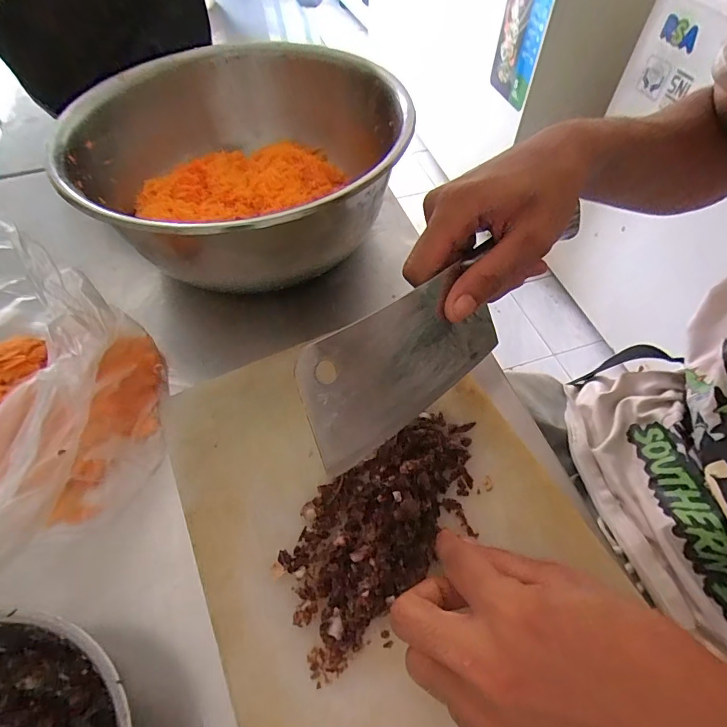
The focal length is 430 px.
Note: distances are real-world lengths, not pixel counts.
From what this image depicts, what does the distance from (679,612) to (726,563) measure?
0.05 meters

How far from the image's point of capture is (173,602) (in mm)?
273

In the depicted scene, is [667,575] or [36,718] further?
[667,575]

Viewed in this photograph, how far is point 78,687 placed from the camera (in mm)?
225

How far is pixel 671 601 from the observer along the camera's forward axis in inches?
12.12

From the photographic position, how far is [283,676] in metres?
0.23

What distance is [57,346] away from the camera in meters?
0.26

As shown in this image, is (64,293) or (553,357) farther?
(553,357)

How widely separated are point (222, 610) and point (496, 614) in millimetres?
162

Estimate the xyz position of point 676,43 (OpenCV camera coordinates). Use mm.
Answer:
(639, -653, 884)

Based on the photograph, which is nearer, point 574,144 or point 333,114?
point 574,144

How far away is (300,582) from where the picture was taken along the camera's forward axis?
0.26 metres

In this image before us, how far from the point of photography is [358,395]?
9.19 inches

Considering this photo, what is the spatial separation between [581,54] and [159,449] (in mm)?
1375

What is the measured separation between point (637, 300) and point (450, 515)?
1118 millimetres

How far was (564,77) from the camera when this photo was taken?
115.4 centimetres

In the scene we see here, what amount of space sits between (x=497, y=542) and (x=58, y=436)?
0.897 ft

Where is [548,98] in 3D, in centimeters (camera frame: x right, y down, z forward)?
(51.0, -72.8, 119.2)

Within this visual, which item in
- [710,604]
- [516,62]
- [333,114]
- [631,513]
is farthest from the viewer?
[516,62]

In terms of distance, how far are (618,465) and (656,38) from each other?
1057 mm

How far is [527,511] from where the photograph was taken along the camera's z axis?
0.930ft

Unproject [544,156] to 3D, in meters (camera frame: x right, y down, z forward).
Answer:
(0.105, -0.120, 0.251)

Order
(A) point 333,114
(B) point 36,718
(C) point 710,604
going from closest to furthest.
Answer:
(B) point 36,718 < (C) point 710,604 < (A) point 333,114
